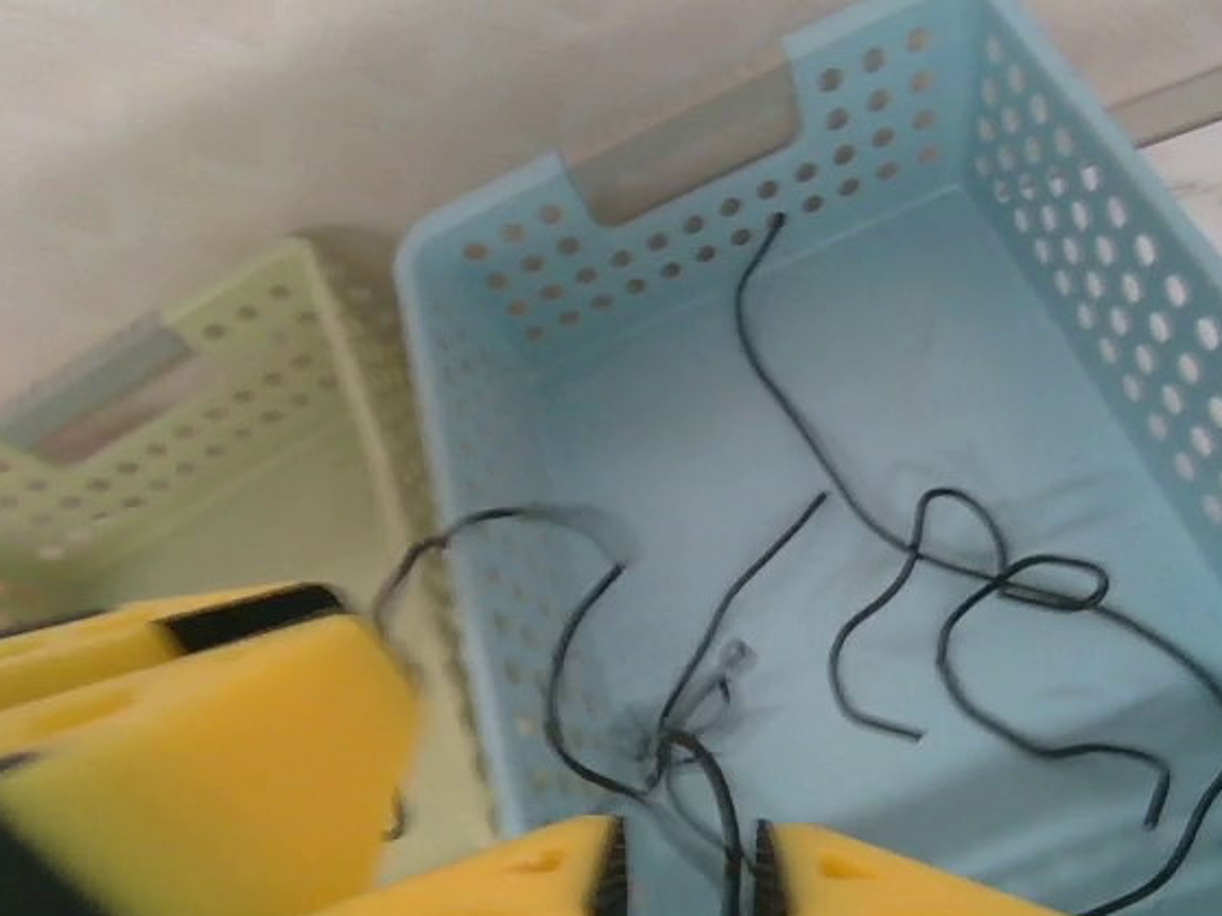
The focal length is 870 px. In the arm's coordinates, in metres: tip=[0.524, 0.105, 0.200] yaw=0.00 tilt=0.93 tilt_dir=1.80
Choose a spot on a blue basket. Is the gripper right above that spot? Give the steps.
Blue basket: at (995, 311)
Going straight down, the gripper lands at: (870, 909)
Error right in the image ≈ 0.061 m
Error up in the image ≈ 0.195 m
Image right, in the arm's axes = (cos(yaw), sin(yaw)) = (cos(0.00), sin(0.00)) = (1.000, 0.000)
Image up, in the arm's axes = (-sin(yaw), cos(yaw)) = (0.000, 1.000)
Move = error right * image right + error up * image up = 0.061 * (1.000, 0.000) + 0.195 * (0.000, 1.000) = (0.061, 0.195) m
Goal = tip + move = (0.524, 0.105) + (0.061, 0.195) = (0.585, 0.300) m
Distance to move = sqrt(0.061^2 + 0.195^2) = 0.204 m
Lined up (within 0.02 m)? 0.204 >= 0.02, so no
